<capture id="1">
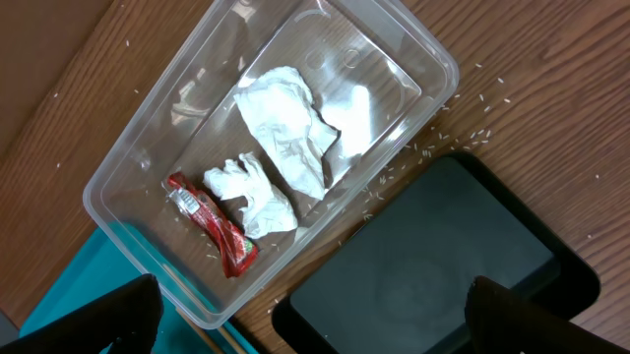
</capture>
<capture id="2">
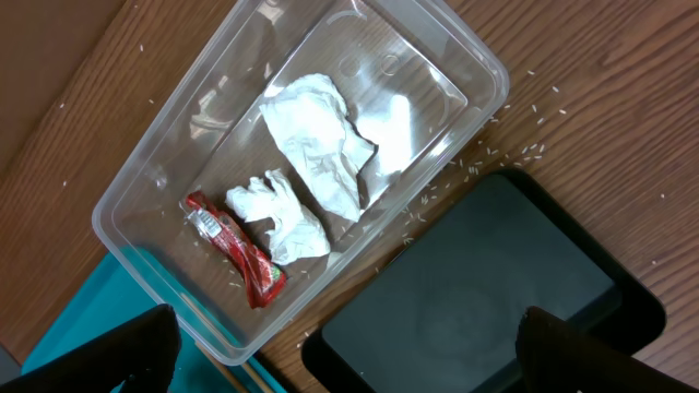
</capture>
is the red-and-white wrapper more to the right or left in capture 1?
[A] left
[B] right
A
